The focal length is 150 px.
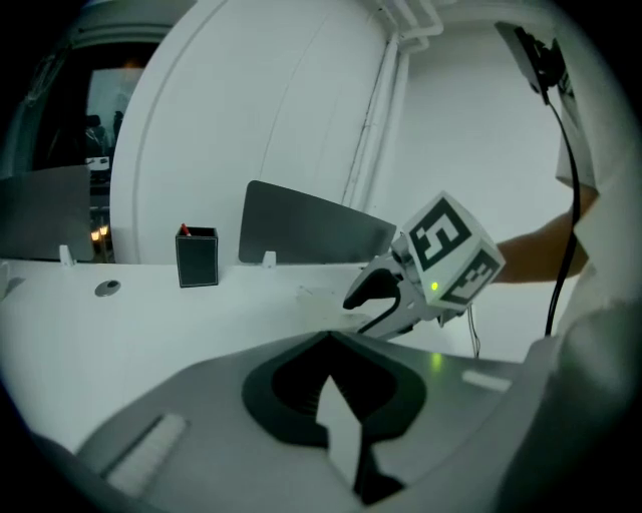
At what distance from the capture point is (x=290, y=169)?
2.017 ft

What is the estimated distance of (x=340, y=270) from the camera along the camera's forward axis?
609 millimetres

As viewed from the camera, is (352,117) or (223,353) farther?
(352,117)

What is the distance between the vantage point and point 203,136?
354 millimetres

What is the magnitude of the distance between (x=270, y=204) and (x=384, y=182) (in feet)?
2.741

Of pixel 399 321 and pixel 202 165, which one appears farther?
pixel 202 165

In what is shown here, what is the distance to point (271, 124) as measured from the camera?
1.558 ft

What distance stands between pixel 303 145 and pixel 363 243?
1.772 ft

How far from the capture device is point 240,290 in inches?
12.60

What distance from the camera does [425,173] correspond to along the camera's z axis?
0.791m

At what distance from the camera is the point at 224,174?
18.13 inches

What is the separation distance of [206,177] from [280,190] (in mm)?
314

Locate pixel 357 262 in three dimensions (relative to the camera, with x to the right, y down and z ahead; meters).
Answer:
(0.174, 0.030, 0.739)

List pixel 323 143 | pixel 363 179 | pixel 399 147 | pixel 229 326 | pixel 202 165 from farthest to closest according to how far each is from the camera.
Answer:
pixel 399 147
pixel 363 179
pixel 323 143
pixel 202 165
pixel 229 326

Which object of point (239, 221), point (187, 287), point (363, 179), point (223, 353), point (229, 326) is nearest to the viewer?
point (223, 353)

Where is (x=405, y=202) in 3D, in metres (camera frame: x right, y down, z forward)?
(0.547, -0.350, 0.894)

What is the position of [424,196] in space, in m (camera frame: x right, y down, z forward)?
(0.646, -0.375, 0.816)

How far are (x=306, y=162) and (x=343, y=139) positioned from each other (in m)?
0.282

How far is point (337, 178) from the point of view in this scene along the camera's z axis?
0.790 m

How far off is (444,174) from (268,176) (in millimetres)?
1006

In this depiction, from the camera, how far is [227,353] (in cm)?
17.4

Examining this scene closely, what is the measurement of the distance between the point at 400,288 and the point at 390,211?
95.2cm

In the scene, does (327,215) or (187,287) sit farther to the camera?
(327,215)
